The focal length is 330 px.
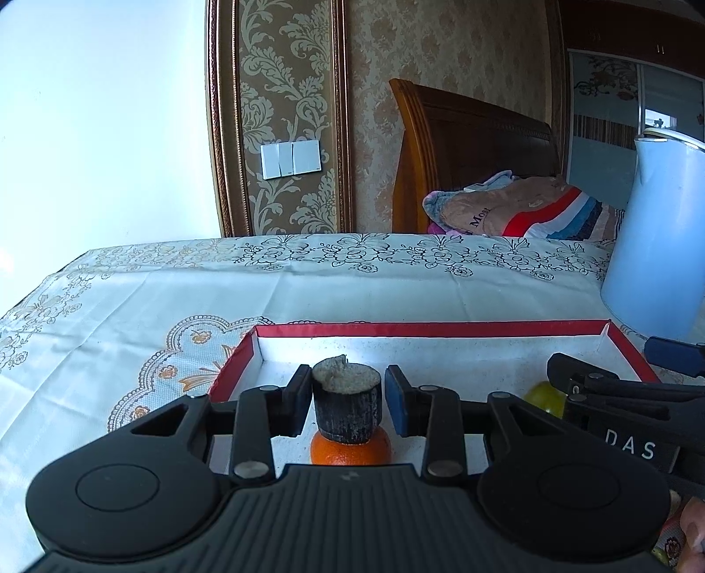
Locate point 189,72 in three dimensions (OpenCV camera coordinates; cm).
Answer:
(-36.8, -51.0, 57.2)

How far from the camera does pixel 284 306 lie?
0.341m

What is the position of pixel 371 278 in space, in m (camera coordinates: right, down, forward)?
(0.027, -0.017, 0.391)

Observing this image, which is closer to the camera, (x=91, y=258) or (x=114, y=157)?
(x=91, y=258)

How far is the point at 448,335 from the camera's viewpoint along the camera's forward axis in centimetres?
24.7

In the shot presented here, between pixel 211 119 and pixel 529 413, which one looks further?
pixel 211 119

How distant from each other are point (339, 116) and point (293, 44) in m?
0.260

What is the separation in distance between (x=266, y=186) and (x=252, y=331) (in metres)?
0.651

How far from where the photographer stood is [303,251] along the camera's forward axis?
0.473 meters

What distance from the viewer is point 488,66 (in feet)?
4.320

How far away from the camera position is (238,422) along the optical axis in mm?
78

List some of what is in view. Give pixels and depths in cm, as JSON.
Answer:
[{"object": "white embroidered tablecloth", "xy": [309, 291], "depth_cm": 36.7}, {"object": "orange", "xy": [350, 450], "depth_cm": 15.1}, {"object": "dark sugarcane stub", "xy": [346, 406], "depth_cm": 13.0}, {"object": "red-rimmed tray", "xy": [441, 329], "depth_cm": 24.8}]

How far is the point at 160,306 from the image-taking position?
1.129 feet

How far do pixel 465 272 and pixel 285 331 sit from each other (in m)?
0.256

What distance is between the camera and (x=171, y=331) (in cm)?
30.0

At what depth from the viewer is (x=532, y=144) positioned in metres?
1.695

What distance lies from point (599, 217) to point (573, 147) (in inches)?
74.54

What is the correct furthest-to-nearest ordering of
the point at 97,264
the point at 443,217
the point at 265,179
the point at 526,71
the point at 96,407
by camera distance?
the point at 526,71 → the point at 443,217 → the point at 265,179 → the point at 97,264 → the point at 96,407
